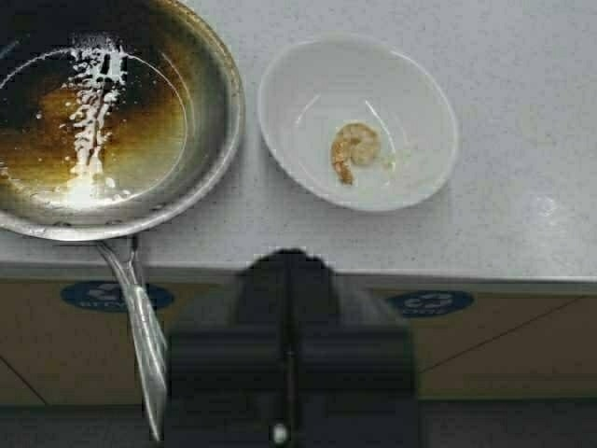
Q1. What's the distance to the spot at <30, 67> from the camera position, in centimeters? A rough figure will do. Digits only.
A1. 45

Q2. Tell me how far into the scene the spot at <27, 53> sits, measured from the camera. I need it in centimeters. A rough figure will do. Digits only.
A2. 45

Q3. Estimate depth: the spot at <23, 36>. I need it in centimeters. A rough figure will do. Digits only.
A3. 45

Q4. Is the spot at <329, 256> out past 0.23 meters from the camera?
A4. Yes.

